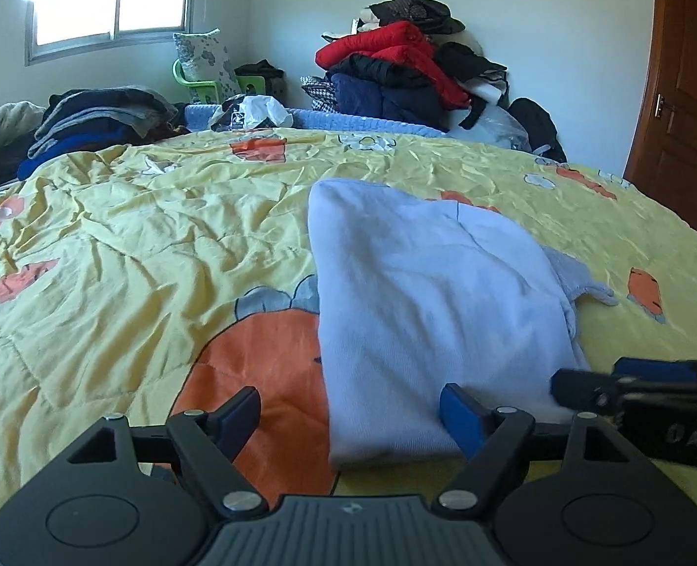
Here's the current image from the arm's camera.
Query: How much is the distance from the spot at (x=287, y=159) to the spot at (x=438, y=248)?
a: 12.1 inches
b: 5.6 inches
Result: a
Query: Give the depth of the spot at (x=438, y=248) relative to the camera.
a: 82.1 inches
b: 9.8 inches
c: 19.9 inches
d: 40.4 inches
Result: b
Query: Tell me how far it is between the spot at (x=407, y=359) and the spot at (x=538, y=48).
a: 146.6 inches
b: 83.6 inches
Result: b
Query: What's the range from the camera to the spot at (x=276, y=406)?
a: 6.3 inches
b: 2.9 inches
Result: a
